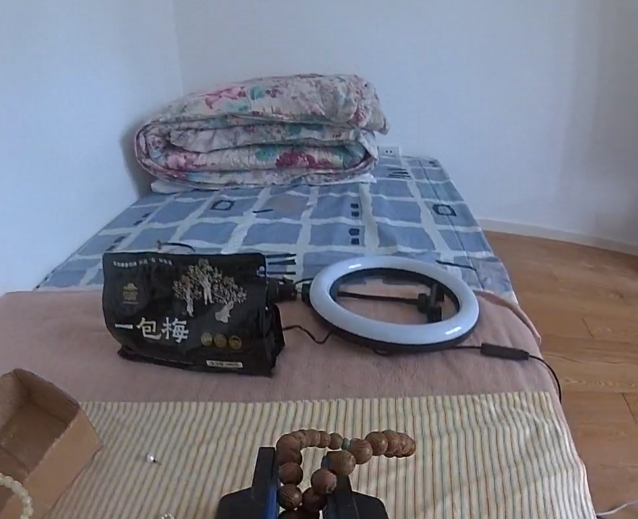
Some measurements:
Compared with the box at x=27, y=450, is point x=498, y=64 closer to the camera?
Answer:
nope
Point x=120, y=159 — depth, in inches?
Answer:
~45.0 in
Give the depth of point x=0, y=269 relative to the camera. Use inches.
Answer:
~26.7 in
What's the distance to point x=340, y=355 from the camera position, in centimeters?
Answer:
~51.2 cm
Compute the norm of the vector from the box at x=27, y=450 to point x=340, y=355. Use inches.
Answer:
~16.5 in
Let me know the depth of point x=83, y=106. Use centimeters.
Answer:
~94.4 cm
